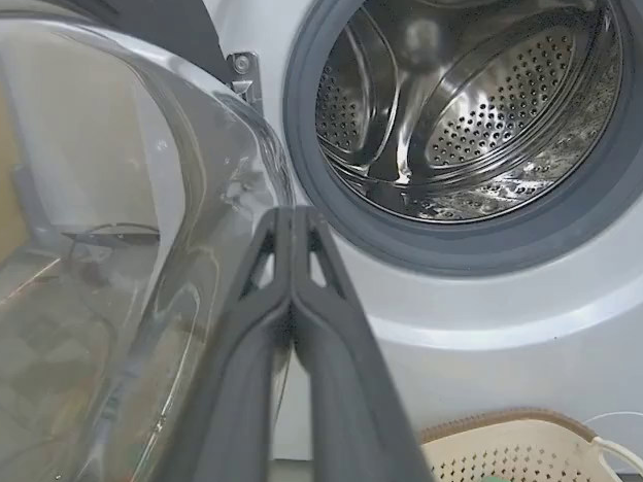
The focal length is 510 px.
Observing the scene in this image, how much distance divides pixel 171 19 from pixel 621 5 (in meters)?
0.347

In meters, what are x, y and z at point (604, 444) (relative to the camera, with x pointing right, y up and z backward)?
(0.286, -0.206, -0.533)

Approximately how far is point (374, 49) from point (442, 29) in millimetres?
106

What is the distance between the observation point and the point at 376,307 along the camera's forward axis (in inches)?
21.56

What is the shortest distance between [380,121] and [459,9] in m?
0.207

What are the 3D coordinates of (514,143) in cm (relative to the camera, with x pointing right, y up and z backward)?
(27.8, 14.1, -72.5)

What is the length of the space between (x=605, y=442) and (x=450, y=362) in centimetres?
17.0

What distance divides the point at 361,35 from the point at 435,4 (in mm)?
116

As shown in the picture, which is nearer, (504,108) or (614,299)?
(614,299)

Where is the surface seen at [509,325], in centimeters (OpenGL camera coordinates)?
(19.6, -8.9, -54.5)

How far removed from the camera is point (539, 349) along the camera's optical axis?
21.24 inches

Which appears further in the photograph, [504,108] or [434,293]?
[504,108]

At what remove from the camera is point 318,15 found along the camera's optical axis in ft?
1.290

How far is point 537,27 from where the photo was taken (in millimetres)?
678

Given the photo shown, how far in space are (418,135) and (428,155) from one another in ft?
0.129

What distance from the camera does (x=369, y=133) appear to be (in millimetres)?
836

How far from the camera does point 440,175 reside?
2.784 ft

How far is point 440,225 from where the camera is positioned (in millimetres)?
538

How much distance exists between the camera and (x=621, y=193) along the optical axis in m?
0.460

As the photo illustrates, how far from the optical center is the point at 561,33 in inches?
25.75
